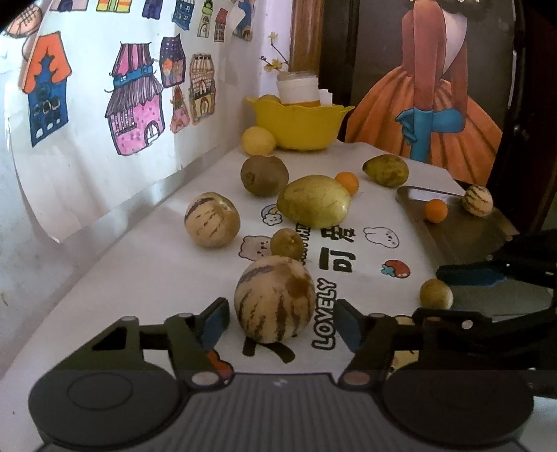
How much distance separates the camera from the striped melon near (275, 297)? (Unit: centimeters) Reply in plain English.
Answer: Relative to the camera, the striped melon near (275, 297) sits at a depth of 13.1 cm.
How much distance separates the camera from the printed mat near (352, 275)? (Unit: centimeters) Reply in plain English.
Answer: Relative to the camera, the printed mat near (352, 275) sits at a depth of 20.9 cm.
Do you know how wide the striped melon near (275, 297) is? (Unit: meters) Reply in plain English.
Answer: The width of the striped melon near (275, 297) is 0.046 m.
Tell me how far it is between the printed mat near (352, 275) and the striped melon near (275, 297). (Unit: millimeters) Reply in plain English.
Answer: The printed mat near (352, 275) and the striped melon near (275, 297) are 100 mm apart.
